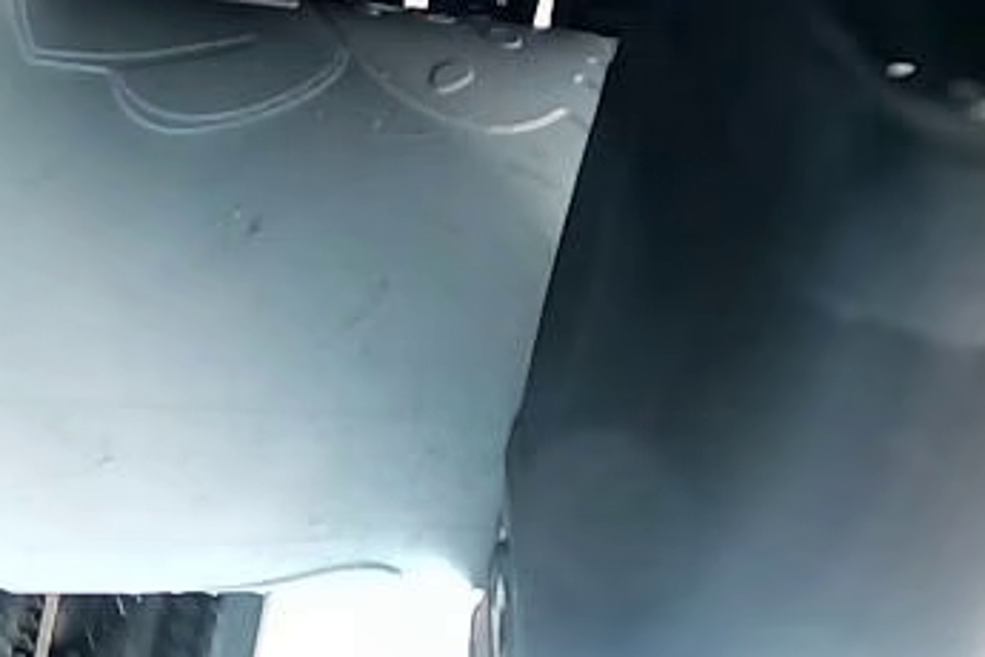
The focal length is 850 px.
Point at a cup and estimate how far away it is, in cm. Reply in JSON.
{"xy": [215, 292], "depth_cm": 7.7}
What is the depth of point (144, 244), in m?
0.077
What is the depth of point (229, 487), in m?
0.077
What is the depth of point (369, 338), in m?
0.078
